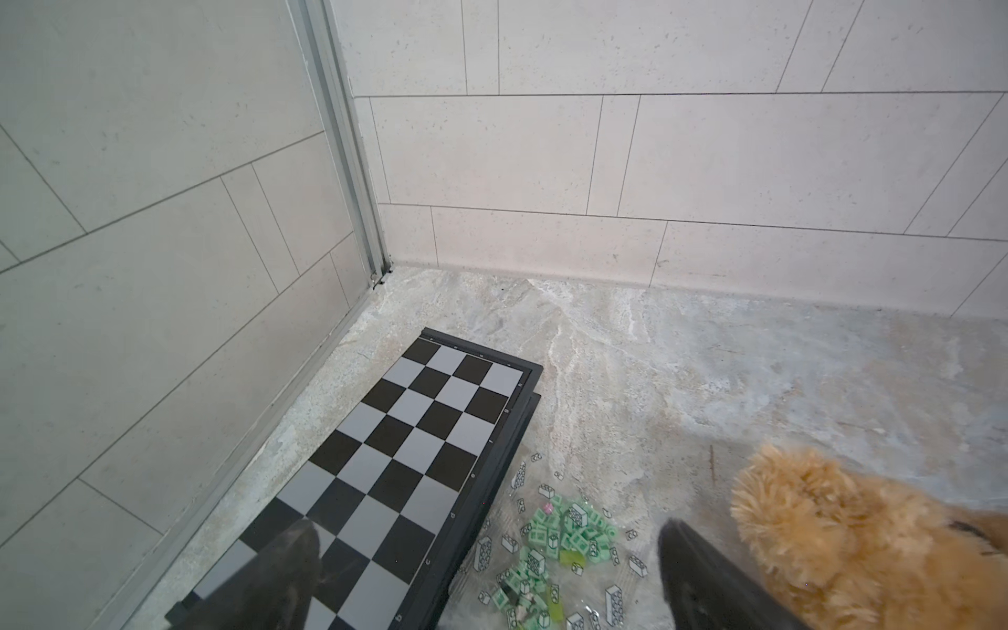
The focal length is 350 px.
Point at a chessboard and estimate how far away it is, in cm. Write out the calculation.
Position in the image: (394, 491)
Endpoints: (311, 454), (450, 580)
Size in the image = sqrt((450 - 311)**2 + (580 - 454)**2) = 188 px
True size ~ 12.7 cm
Depth = focal length * true size / size in the image = 350 * 12.7 / 188 = 23.6 cm
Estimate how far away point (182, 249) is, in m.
0.297
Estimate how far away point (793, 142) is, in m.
0.356
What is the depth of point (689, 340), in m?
0.379
